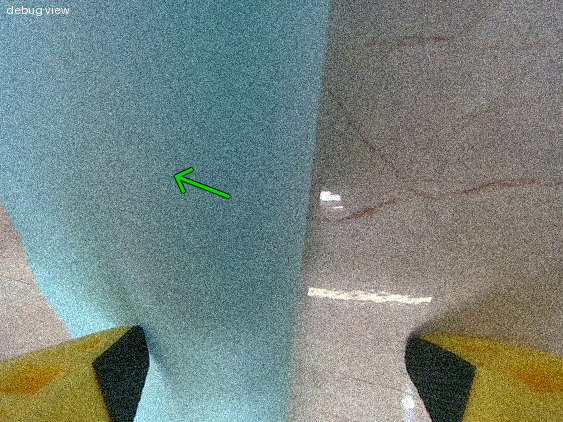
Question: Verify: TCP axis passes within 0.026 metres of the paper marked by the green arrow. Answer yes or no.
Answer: No

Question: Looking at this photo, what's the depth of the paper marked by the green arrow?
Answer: The camera is 0.075 metres from the paper marked by the green arrow.

